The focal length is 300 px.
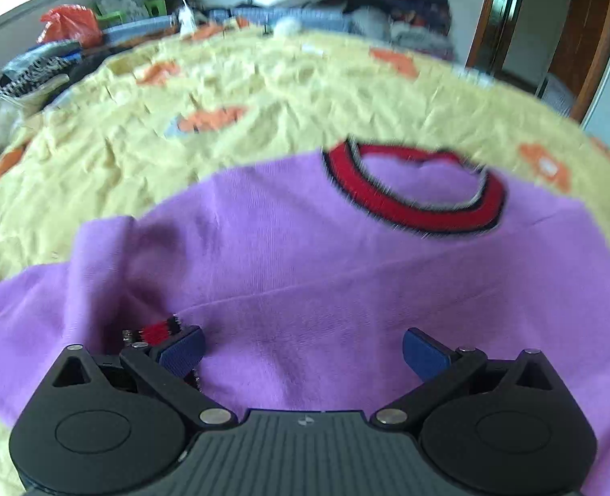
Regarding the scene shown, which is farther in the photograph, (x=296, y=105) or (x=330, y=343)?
(x=296, y=105)

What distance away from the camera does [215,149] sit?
252 mm

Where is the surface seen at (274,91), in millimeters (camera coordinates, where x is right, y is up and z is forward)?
(-37, 189, 327)

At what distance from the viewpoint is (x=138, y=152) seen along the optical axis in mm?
247

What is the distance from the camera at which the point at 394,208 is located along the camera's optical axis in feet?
0.70

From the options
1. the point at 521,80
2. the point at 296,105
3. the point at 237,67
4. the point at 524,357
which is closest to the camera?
the point at 524,357

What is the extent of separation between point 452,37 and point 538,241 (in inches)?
88.45

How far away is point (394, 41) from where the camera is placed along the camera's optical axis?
1.50 metres

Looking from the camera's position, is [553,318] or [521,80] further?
[521,80]

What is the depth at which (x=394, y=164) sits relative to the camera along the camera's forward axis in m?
0.24

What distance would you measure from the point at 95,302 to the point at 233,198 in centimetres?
11.9

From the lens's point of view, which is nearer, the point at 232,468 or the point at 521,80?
the point at 232,468

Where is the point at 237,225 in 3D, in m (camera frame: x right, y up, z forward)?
(-0.045, 0.015, 0.196)

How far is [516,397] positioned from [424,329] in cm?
10.7

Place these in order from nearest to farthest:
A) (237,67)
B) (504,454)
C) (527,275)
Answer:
1. (504,454)
2. (527,275)
3. (237,67)

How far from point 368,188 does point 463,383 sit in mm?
174

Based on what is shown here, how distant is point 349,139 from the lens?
0.836ft

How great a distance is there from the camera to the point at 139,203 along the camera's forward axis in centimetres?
20.9

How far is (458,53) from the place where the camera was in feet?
5.56

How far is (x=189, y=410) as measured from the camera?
0.197 feet

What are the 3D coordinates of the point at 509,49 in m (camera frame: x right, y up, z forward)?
(2.455, 2.447, 2.400)

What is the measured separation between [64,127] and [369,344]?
41.5cm

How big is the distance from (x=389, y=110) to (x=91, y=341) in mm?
361
